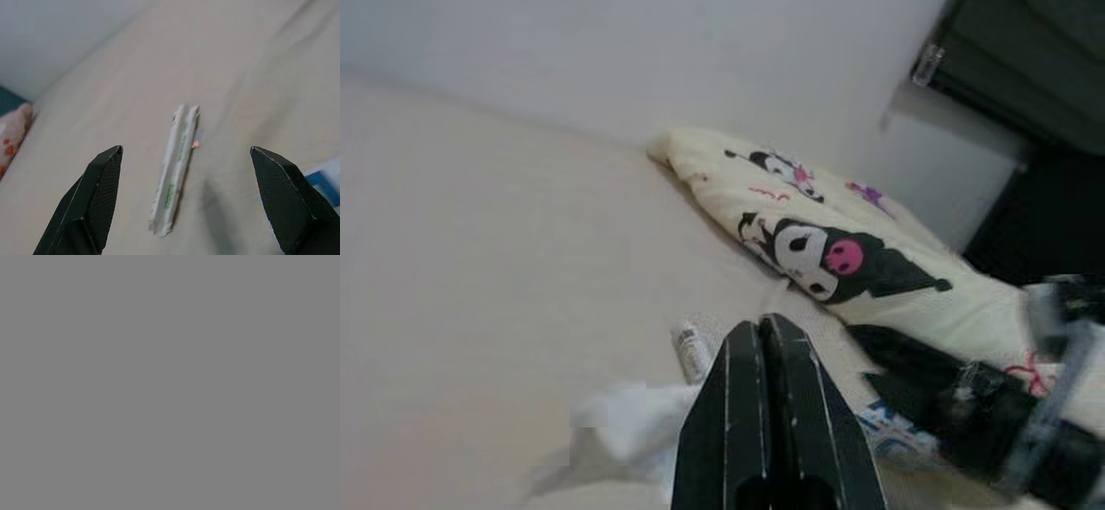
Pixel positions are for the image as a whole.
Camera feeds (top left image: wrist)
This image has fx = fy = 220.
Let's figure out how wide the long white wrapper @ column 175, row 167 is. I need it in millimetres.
24 mm
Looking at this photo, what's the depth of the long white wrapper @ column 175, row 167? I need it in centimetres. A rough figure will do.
22 cm
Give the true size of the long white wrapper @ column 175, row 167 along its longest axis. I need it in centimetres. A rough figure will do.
14 cm
